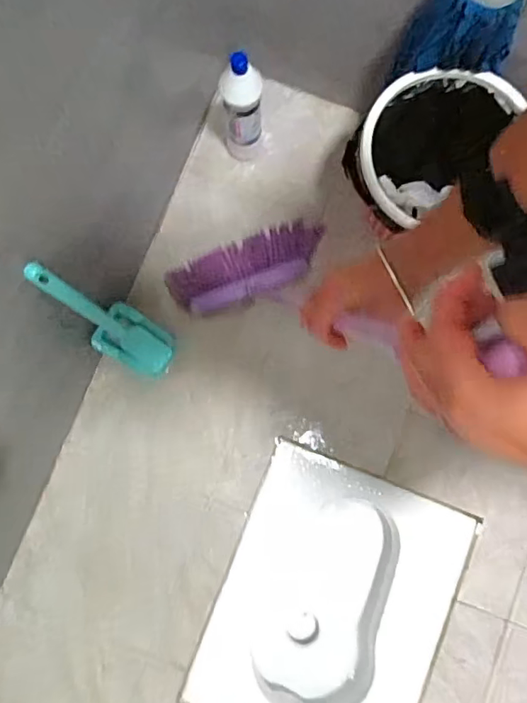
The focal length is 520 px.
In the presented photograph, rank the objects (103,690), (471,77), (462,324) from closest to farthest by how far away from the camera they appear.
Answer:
(462,324) → (471,77) → (103,690)

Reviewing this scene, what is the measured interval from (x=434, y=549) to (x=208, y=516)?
46.4 centimetres

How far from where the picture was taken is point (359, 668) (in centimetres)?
106.0

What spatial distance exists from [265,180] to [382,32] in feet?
1.117

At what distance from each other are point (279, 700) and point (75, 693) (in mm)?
398

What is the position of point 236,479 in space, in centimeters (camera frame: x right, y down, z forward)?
(-5.3, 25.4, 103.3)

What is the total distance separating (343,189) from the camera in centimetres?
109.1

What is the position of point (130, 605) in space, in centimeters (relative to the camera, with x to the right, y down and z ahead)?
(-25.8, 49.4, 101.1)

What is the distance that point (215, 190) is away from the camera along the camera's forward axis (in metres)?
1.084

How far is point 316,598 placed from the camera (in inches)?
47.69

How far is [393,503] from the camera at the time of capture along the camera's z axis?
1.044m

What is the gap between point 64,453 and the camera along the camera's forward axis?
3.345ft

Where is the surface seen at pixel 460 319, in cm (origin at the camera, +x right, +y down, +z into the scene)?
(9.3, -1.5, 24.5)

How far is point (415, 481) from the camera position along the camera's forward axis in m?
1.053

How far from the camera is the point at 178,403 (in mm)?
1026

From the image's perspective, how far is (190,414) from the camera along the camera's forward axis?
1031 millimetres

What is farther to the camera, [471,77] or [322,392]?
[322,392]

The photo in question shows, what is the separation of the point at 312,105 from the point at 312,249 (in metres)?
0.294

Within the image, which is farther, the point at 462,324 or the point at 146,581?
the point at 146,581

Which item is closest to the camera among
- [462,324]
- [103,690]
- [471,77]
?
[462,324]

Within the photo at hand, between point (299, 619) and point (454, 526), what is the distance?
1.479 feet

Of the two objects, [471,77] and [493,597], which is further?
[493,597]

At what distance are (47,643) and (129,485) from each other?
331 mm
